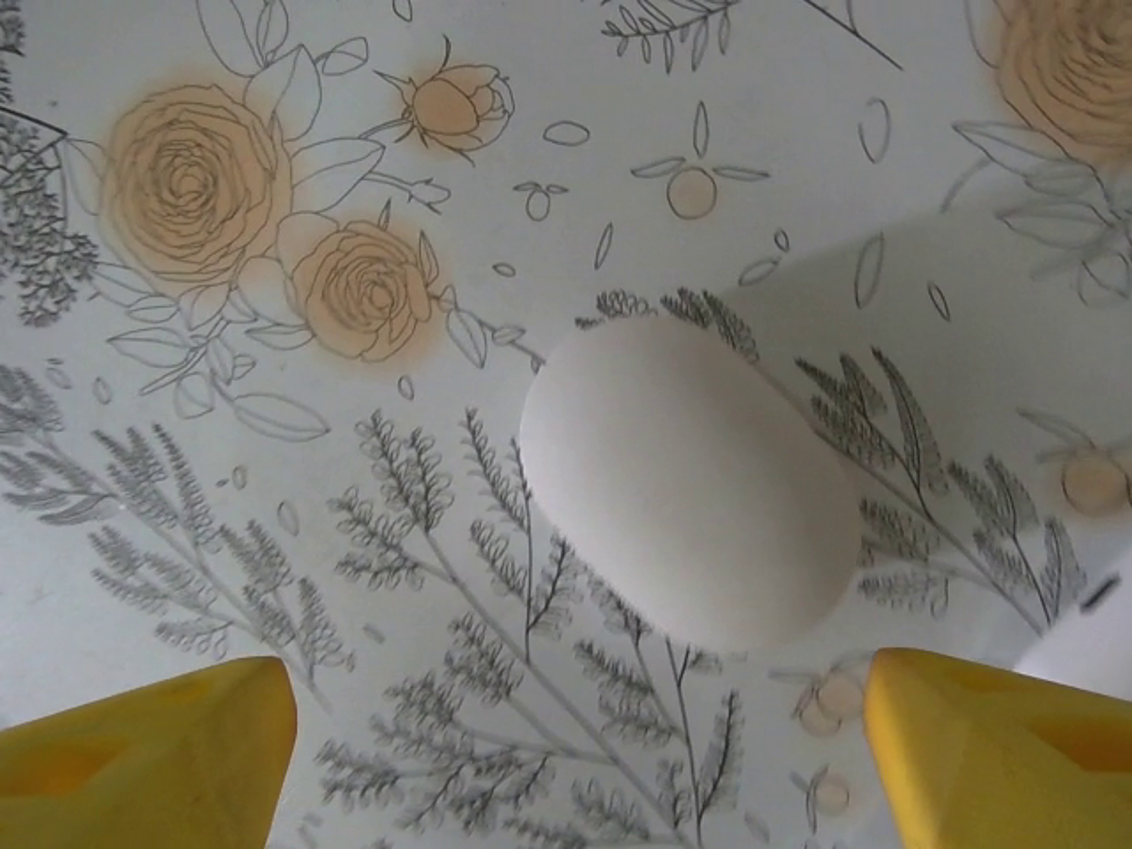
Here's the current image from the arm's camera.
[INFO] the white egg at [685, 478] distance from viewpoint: 0.105 metres
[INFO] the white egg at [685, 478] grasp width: 0.040 metres
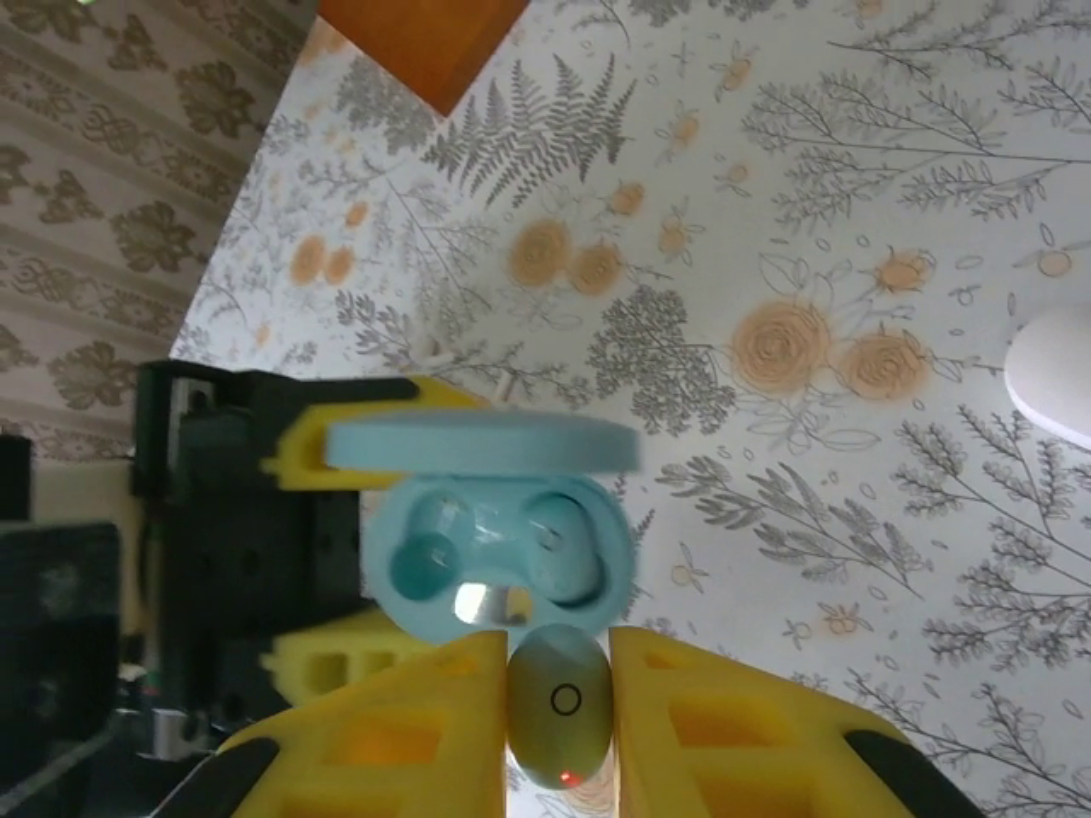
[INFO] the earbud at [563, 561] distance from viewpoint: 0.135 metres
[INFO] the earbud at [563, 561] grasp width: 0.014 metres
